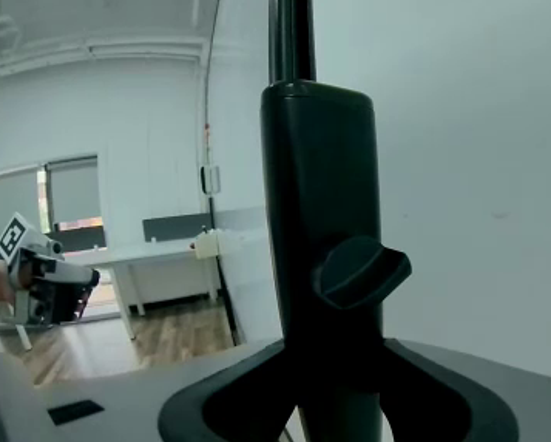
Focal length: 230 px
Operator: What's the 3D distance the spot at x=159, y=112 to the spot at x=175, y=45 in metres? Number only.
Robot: 0.70
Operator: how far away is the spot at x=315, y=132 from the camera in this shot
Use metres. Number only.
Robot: 0.07
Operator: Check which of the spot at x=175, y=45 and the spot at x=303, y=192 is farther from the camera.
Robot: spot at x=175, y=45
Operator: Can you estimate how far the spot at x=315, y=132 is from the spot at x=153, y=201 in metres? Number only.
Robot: 2.76
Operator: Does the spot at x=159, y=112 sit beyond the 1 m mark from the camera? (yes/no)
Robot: yes
